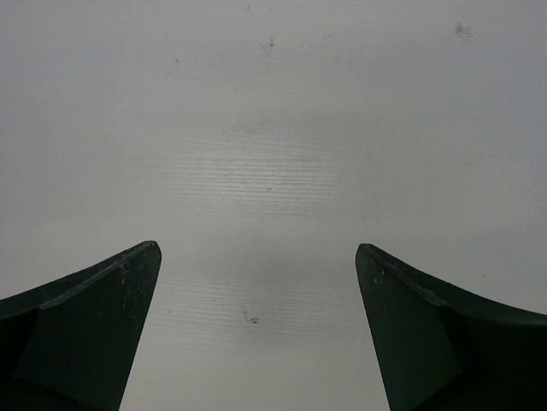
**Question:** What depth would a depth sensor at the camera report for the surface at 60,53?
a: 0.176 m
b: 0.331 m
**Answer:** b

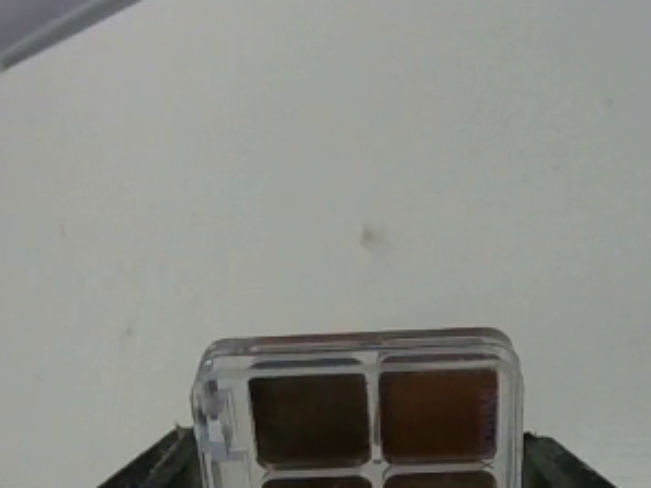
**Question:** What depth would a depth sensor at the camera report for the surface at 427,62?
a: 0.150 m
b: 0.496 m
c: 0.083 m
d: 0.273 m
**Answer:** b

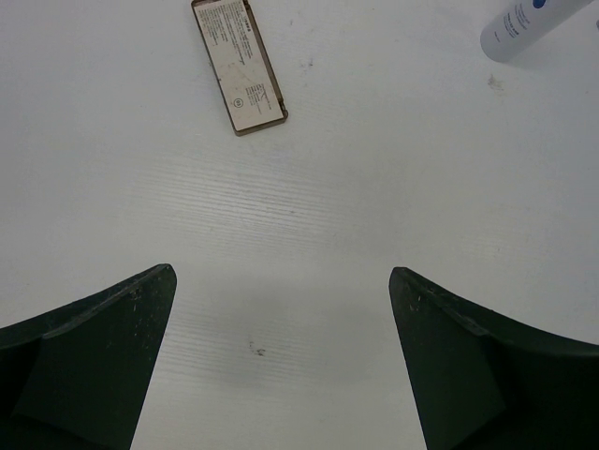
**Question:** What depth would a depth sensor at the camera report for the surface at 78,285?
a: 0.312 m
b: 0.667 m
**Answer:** a

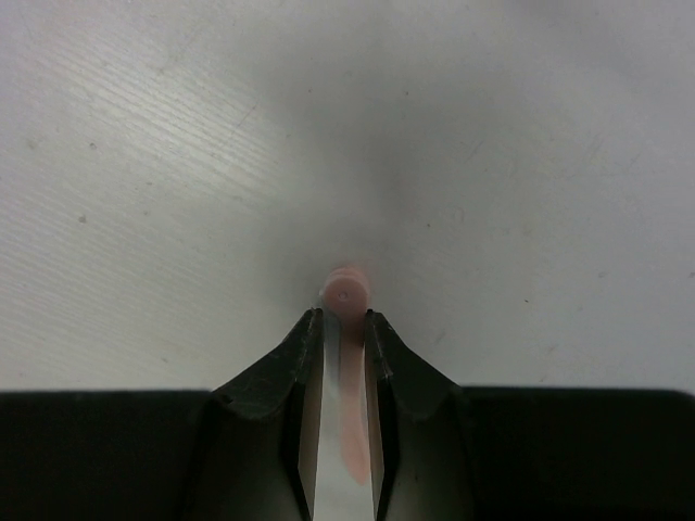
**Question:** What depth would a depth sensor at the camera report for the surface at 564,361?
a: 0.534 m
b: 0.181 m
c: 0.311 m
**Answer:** b

